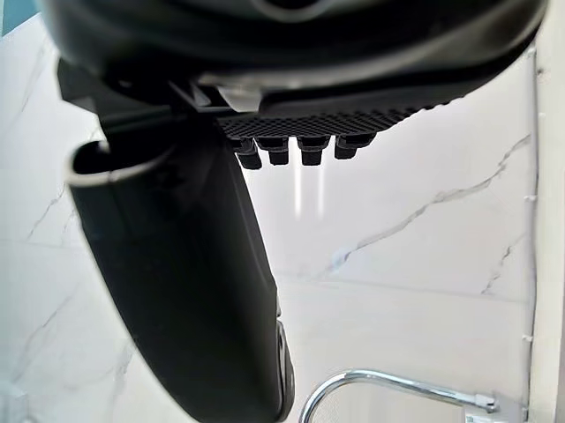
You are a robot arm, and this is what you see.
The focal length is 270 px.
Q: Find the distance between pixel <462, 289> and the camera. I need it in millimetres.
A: Pixel <462, 289> sits about 421 millimetres away.
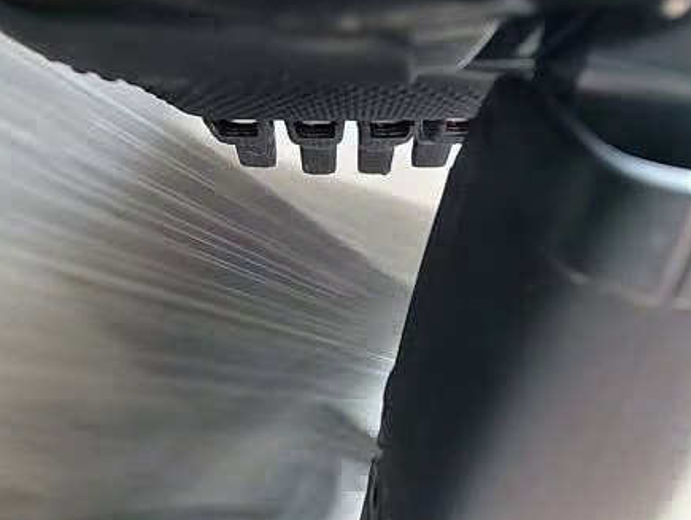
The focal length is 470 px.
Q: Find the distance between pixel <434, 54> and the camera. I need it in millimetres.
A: Pixel <434, 54> sits about 46 millimetres away.
